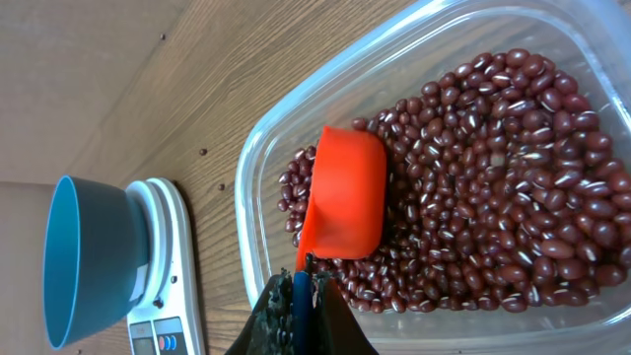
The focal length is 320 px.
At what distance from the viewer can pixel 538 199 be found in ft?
0.359

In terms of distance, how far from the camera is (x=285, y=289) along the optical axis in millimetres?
81

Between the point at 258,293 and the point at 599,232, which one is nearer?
the point at 599,232

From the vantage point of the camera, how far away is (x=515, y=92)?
11.4cm

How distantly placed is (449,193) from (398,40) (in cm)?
6.5

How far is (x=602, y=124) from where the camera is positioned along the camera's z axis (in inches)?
3.90

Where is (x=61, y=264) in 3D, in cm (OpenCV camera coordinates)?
(-29.8, 10.5, 37.6)

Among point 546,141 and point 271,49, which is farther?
point 271,49

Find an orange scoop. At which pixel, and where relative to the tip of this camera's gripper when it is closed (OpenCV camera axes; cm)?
(344, 192), offset (1.3, -2.8, 3.5)

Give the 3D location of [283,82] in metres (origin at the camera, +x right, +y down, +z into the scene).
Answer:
(-0.024, -0.077, 0.264)

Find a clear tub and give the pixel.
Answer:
[258,157]

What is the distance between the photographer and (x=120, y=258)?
0.291 metres

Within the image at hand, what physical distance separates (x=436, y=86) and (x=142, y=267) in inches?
12.13

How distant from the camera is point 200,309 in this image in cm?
32.3

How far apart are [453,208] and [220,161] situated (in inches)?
9.52

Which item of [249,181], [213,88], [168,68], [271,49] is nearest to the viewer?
[249,181]

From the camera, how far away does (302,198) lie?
175 mm

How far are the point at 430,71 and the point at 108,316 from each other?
33.7 cm

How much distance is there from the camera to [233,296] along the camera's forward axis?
287 mm

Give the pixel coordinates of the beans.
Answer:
(493, 177)
